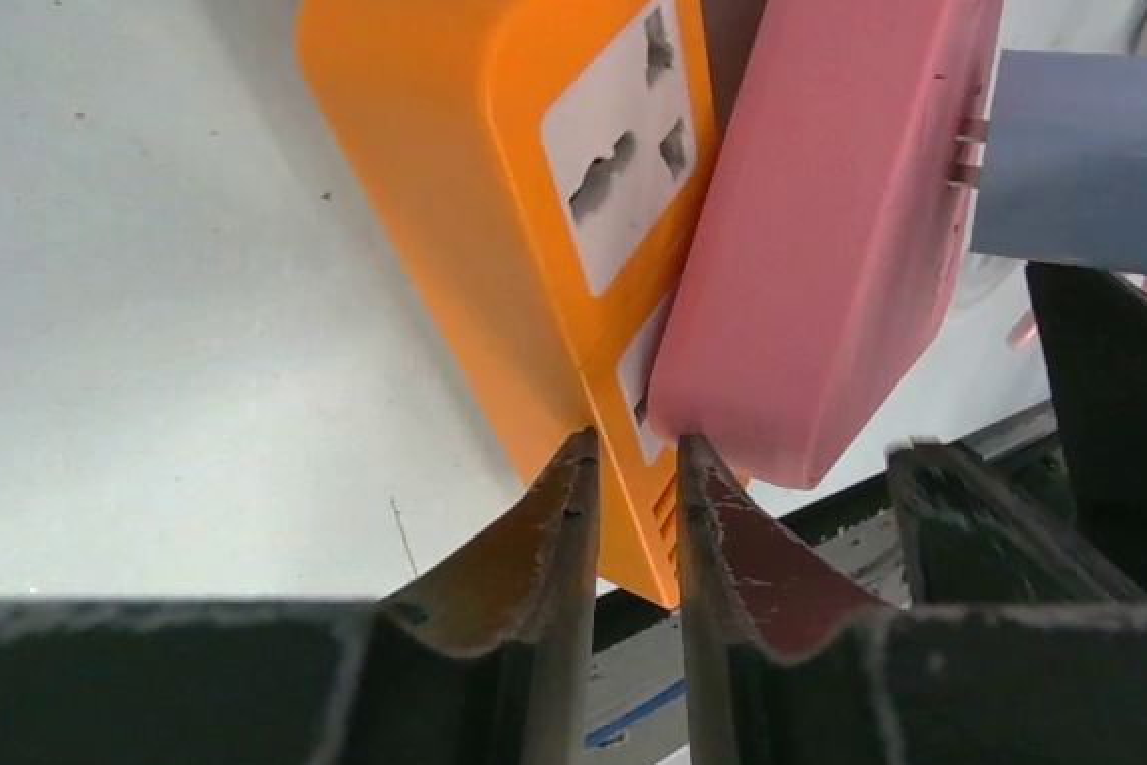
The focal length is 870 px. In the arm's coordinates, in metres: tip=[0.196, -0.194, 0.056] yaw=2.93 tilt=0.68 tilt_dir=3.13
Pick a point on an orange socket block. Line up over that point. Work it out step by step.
Orange socket block: pixel (502, 51)
Where the gripper would land: (628, 440)
Gap right in the picture ≈ -0.015 m
Gap up in the picture ≈ 0.075 m
Picture right, in the arm's axes = (cos(yaw), sin(yaw)) = (cos(2.93), sin(2.93)) = (-0.978, 0.210)
Picture up, in the arm's axes = (-sin(yaw), cos(yaw)) = (-0.210, -0.978)
Move = gap right × picture right + gap up × picture up = -0.015 × (-0.978, 0.210) + 0.075 × (-0.210, -0.978) = (-0.001, -0.076) m
New position = tip + move = (0.196, -0.194) + (-0.001, -0.076) = (0.195, -0.270) m
Distance to move = √((-0.001)² + (-0.076)²) = 0.076 m
Lined up already (within 0.02 m)? 0.076 ≥ 0.02, so no
